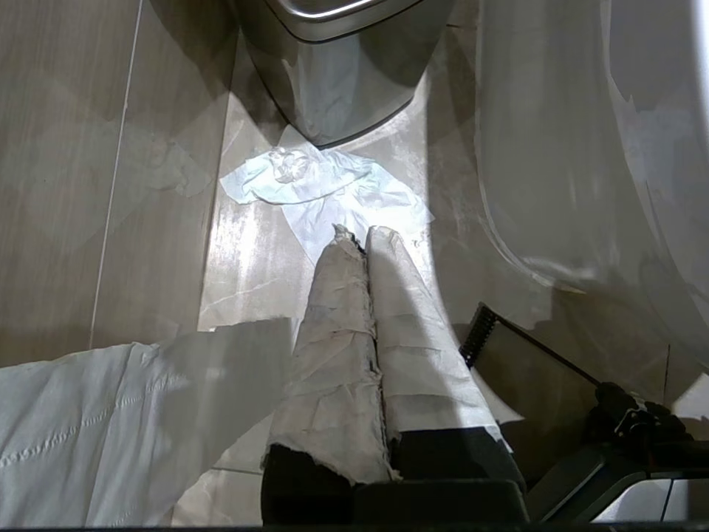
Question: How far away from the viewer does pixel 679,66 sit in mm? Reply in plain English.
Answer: Somewhere near 235mm.

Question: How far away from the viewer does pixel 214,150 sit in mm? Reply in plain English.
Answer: Somewhere near 583mm.

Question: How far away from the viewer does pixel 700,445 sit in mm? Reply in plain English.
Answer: Somewhere near 417mm.

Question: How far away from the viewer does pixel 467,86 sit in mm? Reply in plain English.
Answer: Somewhere near 657mm.

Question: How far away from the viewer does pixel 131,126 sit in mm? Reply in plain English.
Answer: Somewhere near 357mm.

